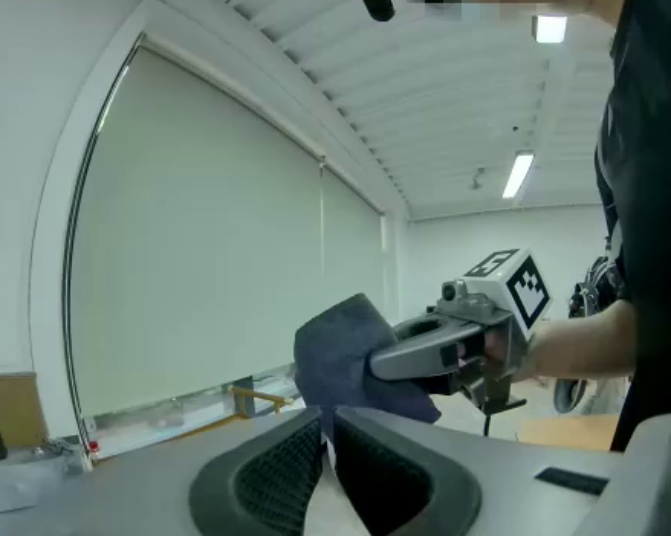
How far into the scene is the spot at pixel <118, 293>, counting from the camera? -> About 0.7 m.
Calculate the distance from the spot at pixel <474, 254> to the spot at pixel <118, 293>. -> About 4.6 m.
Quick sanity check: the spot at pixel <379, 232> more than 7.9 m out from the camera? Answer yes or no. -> No.
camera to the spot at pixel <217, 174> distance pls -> About 1.2 m.
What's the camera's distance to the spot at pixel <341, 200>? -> About 2.5 m.
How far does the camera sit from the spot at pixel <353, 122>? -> About 2.1 m.
